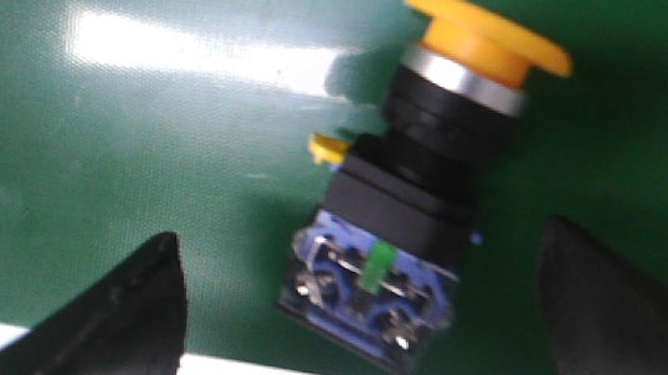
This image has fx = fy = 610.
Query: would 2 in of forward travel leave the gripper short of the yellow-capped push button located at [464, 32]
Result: No
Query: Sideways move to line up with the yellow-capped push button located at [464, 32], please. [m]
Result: Best guess: 0.020 m right.
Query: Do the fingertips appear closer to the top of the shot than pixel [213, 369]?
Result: Yes.
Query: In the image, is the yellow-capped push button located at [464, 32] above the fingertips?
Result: Yes.
